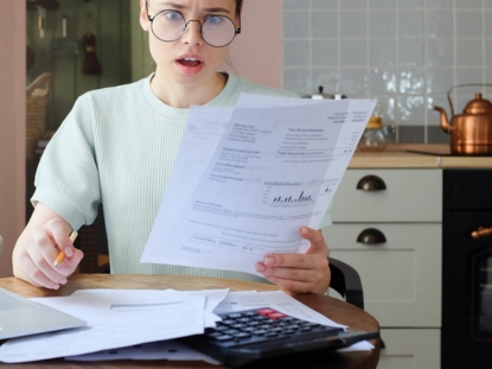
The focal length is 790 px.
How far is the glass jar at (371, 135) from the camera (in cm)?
300.2
